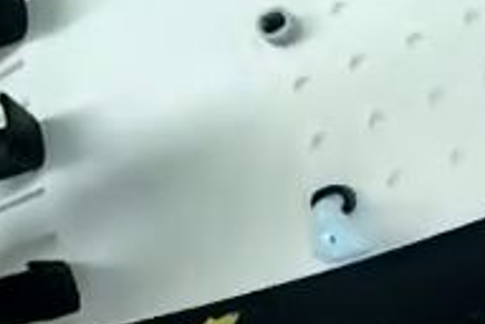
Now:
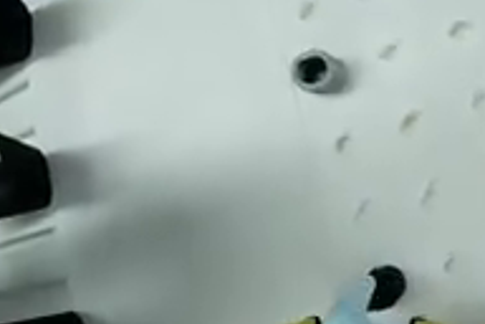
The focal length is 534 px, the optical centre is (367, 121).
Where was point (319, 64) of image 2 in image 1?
[278, 19]
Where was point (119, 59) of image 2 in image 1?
[107, 33]
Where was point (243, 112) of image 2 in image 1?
[216, 66]
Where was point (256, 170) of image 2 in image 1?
[227, 114]
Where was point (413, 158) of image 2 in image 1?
[358, 91]
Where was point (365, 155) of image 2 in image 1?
[318, 93]
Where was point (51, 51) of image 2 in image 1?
[43, 33]
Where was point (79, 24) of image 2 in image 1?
[69, 7]
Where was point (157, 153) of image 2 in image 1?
[141, 108]
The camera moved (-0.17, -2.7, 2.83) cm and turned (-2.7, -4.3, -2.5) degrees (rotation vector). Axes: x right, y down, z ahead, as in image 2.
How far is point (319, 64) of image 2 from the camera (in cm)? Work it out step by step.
In image 1: (278, 19)
Lens distortion: small
With the camera's turn undone = (278, 19) rotated by (2.7, 4.3, 2.5) degrees = (323, -9)
Shift in y = -9 - 64 = -73 px
Pixels from centre = -9 - 121 = -130 px
Depth = (focal length * move down - pixels from centre * move ahead) / shift = (534 * (-2.7) - (-130) * 2.83) / (-73) = (-1441.8 - (-367.9)) / (-73) = -1073.9 / (-73) = 14.7 cm
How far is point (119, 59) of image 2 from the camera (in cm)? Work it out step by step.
In image 1: (107, 33)
Lens distortion: too large to triangulate
Depth ~ 17.0 cm
